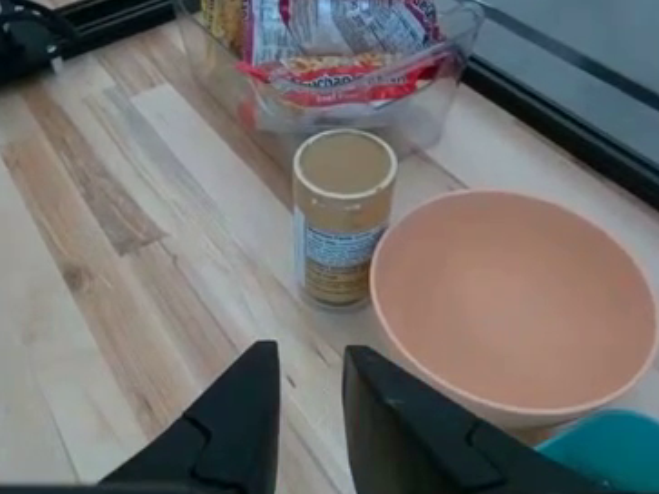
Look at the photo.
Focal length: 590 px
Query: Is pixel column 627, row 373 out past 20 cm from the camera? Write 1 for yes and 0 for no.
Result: 1
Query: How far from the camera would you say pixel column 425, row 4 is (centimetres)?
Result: 45.8 cm from the camera.
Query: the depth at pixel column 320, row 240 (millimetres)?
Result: 351 mm, roughly.
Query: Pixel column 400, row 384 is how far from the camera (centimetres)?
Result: I'd estimate 8.7 cm.
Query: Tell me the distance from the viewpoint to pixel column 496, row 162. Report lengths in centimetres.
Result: 51.3 cm or so.
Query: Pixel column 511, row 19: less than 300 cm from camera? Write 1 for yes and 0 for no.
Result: 1
